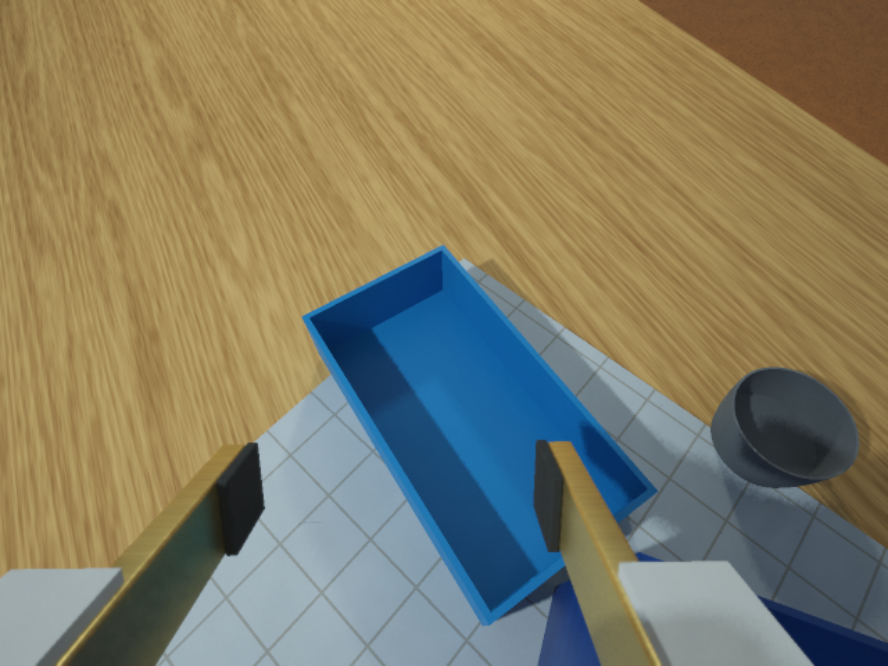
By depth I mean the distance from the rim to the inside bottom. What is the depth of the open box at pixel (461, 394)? 4.4 cm
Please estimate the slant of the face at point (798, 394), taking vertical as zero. 6 deg
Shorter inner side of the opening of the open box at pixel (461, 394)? 9.4 cm
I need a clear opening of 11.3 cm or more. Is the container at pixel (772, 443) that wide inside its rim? No
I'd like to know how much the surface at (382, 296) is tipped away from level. 90 deg
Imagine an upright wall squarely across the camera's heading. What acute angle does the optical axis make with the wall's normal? 59 deg
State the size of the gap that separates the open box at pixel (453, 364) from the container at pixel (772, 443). 6.4 cm
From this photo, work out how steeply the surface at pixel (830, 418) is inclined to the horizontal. 85 deg
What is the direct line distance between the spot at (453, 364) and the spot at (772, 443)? 19.6 cm
